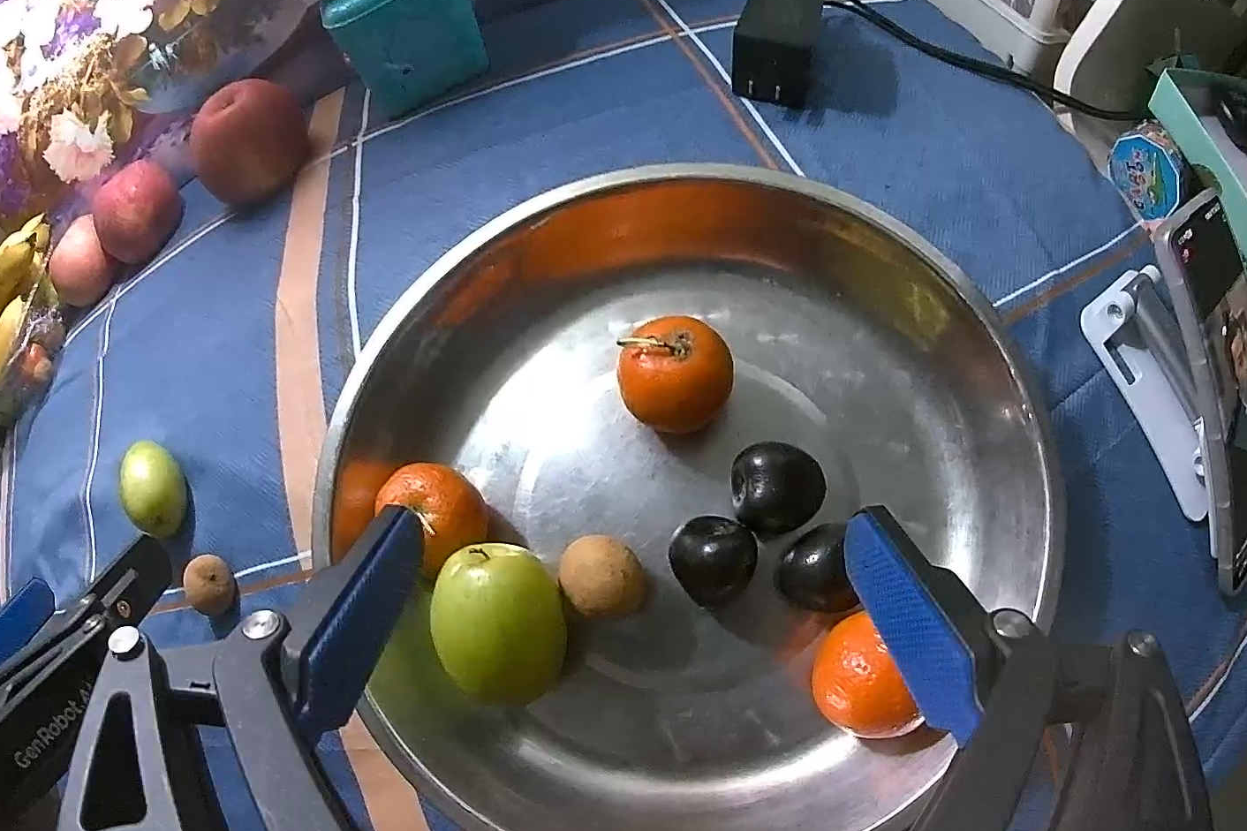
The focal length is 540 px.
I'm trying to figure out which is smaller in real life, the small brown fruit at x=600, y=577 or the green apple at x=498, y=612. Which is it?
small brown fruit
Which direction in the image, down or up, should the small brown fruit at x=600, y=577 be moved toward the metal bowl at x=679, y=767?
down
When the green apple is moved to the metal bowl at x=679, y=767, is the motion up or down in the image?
down
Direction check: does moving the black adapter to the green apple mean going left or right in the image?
left
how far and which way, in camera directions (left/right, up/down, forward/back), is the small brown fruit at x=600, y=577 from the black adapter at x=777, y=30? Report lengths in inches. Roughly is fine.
left by 3 / down by 8 / back by 3
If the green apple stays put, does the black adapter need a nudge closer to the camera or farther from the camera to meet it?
closer
